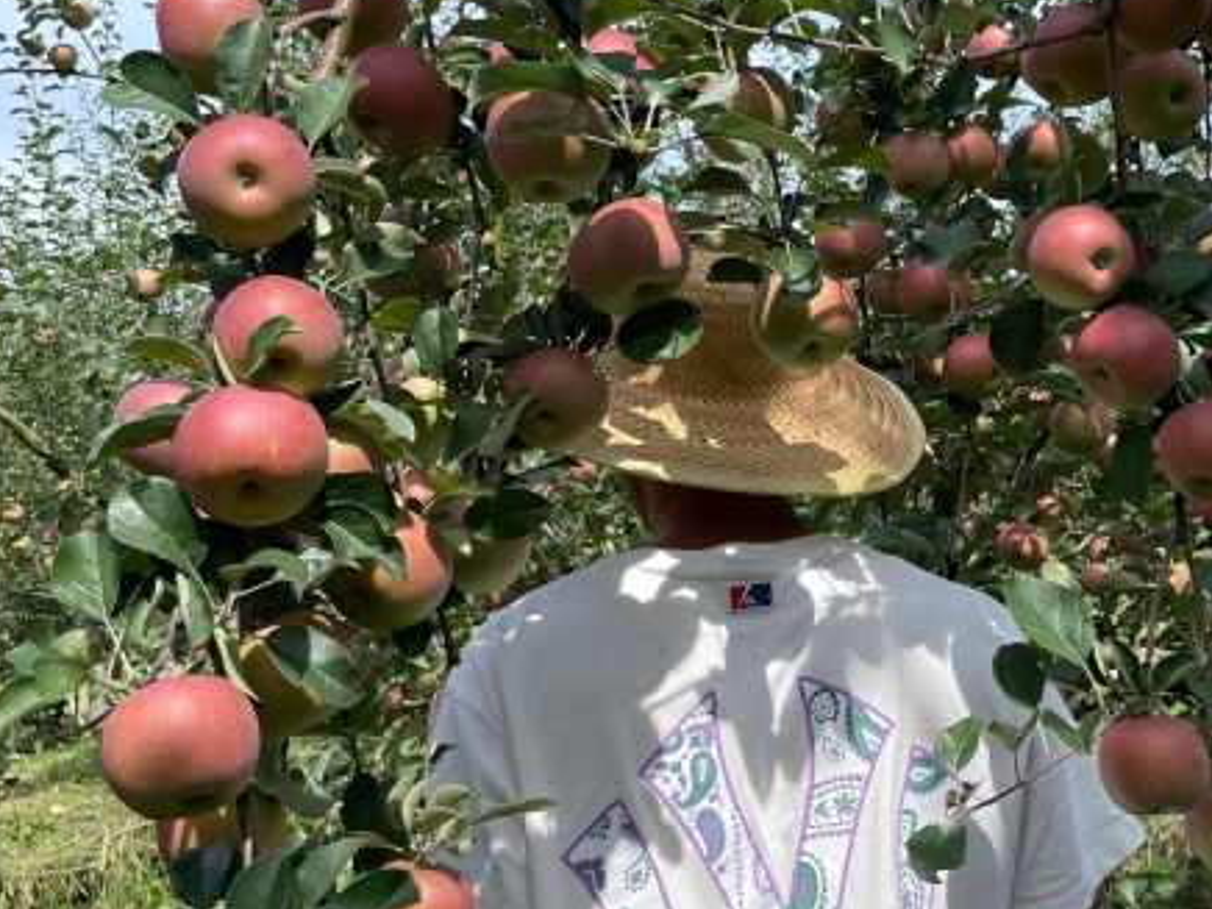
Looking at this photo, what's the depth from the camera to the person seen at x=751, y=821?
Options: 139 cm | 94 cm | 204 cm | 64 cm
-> 204 cm
